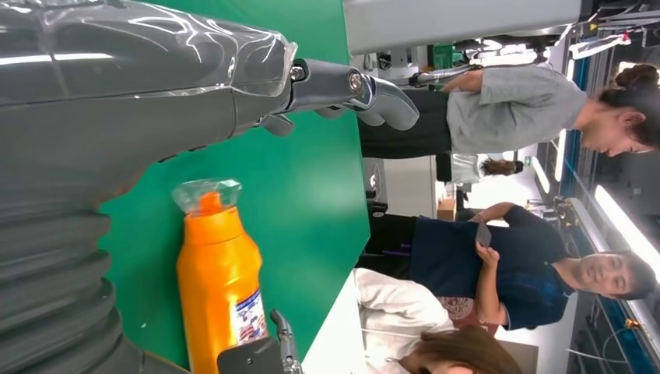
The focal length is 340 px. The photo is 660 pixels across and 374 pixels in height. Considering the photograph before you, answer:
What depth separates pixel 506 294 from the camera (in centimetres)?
127.1

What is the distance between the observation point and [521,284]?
125.2 cm

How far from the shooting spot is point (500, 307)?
1.280 m

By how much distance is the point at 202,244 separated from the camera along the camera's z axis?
10.82 inches

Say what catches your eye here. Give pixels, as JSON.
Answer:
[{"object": "bottle", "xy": [217, 288]}]
